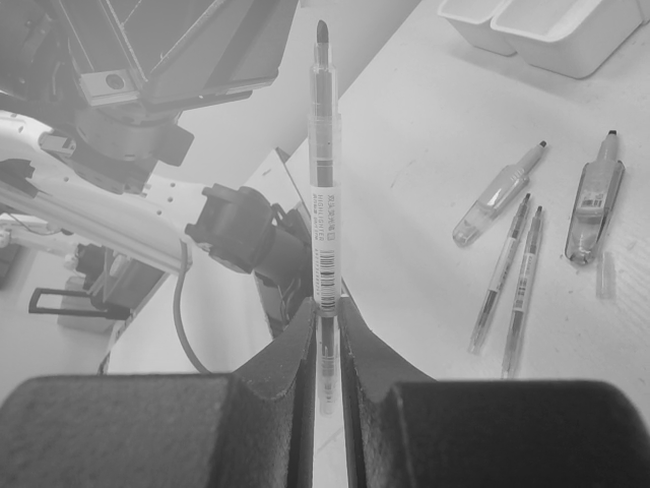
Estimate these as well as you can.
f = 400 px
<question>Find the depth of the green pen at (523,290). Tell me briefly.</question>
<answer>30.6 centimetres.</answer>
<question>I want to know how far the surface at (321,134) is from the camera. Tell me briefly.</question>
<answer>Close to 12.0 centimetres.</answer>
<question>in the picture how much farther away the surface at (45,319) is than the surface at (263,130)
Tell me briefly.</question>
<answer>Looks like 177.8 centimetres.</answer>
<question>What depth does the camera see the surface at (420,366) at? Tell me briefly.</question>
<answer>Approximately 34.9 centimetres.</answer>
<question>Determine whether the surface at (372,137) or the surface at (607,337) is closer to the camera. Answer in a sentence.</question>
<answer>The surface at (607,337) sits closer.</answer>
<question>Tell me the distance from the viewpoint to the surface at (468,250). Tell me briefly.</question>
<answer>Depth: 36.5 centimetres.</answer>
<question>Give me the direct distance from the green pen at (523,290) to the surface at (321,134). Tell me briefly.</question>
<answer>Approximately 24.8 centimetres.</answer>
